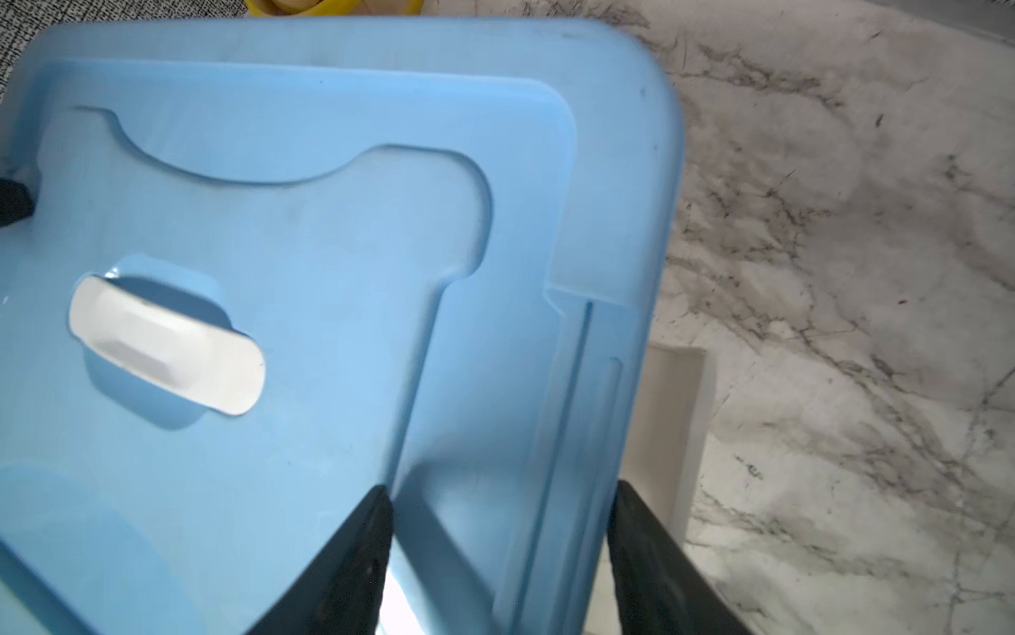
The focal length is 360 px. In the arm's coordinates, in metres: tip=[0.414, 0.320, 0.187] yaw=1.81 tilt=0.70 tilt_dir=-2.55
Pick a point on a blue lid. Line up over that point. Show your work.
Blue lid: pixel (389, 194)
Going straight down, the gripper lands at: (488, 507)
Offset right in the image ≈ -0.030 m
Offset up in the image ≈ 0.084 m
Image right, in the arm's axes = (cos(yaw), sin(yaw)) = (cos(1.81), sin(1.81)) = (-0.237, 0.972)
Image up, in the arm's axes = (-sin(yaw), cos(yaw)) = (-0.972, -0.237)
Move = offset right × image right + offset up × image up = -0.030 × (-0.237, 0.972) + 0.084 × (-0.972, -0.237) = (-0.075, -0.049) m
New position = tip + move = (0.414, 0.320) + (-0.075, -0.049) = (0.339, 0.271) m
Length of the move = √((-0.075)² + (-0.049)²) = 0.090 m
Already lined up (within 0.02 m)? 0.090 ≥ 0.02, so no
